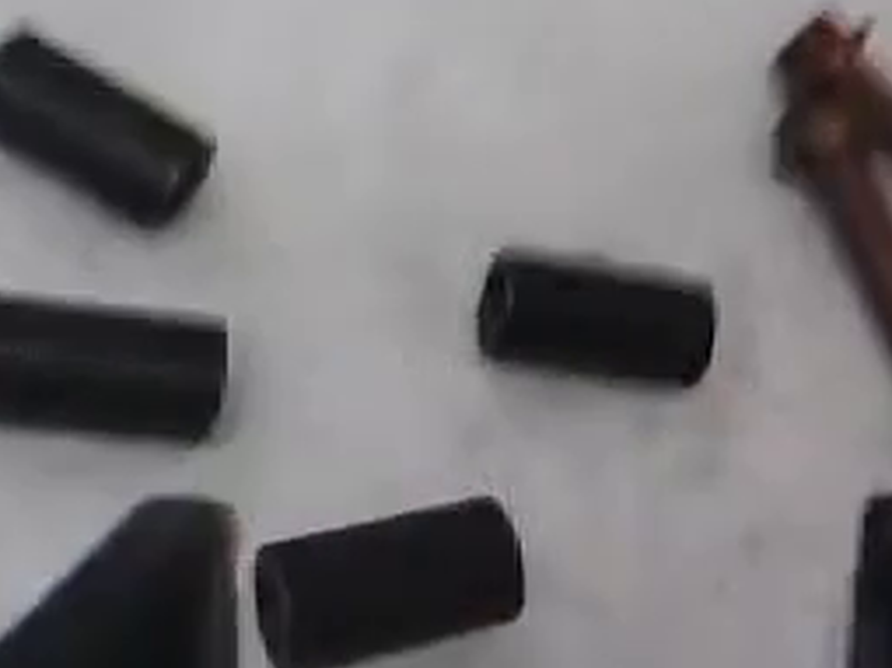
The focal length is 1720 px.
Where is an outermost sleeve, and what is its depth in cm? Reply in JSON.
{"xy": [390, 582], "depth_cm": 22.6}
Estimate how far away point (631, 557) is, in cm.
25.5
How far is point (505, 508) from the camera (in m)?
0.253
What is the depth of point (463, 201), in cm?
27.6
